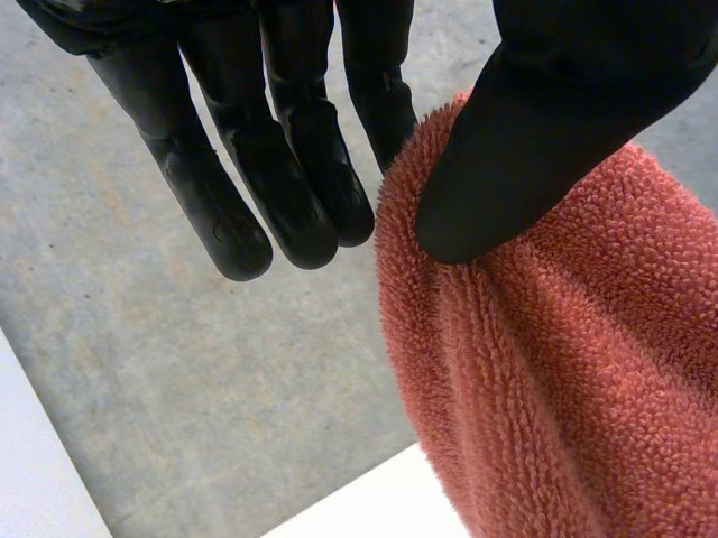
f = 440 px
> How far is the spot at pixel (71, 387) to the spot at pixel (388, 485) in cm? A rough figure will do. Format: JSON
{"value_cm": 51}
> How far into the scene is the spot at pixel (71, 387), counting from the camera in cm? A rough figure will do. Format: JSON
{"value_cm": 67}
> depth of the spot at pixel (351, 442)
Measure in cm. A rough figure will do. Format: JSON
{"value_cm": 75}
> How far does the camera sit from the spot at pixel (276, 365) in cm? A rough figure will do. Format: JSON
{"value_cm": 73}
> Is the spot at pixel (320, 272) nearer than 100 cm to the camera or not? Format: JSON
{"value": true}
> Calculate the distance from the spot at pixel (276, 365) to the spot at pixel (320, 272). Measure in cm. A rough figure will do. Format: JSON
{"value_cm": 17}
